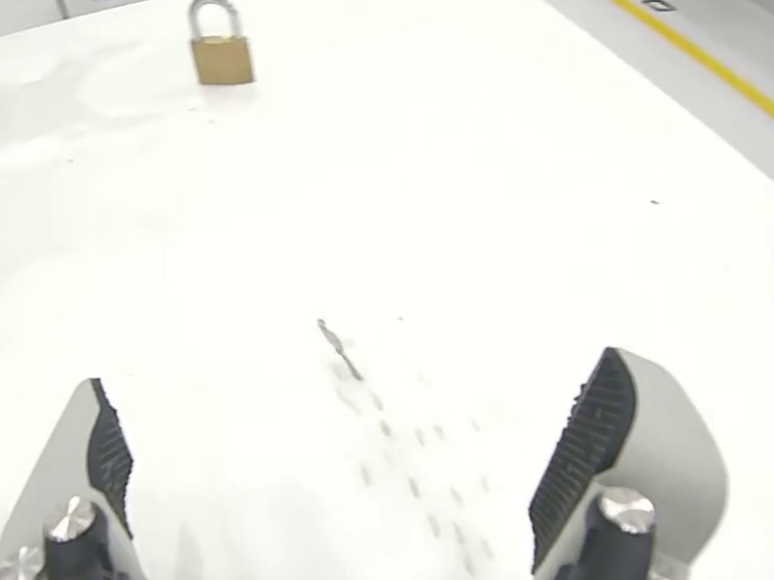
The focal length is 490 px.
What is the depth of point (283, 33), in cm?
41.9
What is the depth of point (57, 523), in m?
0.08
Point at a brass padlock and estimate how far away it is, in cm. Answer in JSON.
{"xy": [223, 60], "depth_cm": 36.6}
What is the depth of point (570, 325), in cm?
24.2
